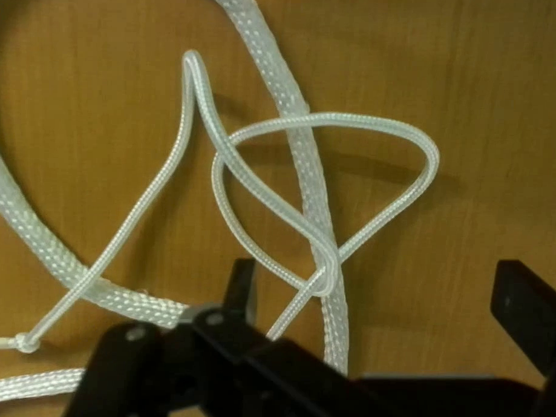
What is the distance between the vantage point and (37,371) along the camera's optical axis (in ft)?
0.912

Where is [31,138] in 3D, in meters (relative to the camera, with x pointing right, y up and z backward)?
(-0.131, 0.037, -0.242)

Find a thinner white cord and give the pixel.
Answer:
(357, 121)

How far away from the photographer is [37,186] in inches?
9.78

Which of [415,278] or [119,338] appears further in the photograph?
[415,278]

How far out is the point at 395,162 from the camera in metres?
0.222

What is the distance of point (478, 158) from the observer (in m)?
0.217

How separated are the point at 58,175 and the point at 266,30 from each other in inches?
5.34

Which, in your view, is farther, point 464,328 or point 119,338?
point 464,328

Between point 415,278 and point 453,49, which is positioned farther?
point 415,278

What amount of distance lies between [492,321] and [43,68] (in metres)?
0.271

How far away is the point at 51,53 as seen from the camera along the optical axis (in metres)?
0.229

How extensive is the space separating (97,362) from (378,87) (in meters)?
0.174

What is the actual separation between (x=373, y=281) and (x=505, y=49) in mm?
131

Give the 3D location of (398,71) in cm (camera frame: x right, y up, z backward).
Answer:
(5.8, 6.6, -21.3)

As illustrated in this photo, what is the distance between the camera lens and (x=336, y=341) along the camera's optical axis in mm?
241

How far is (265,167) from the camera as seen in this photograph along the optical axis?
23.0 cm

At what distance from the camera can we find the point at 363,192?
0.228m

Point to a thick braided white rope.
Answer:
(310, 175)
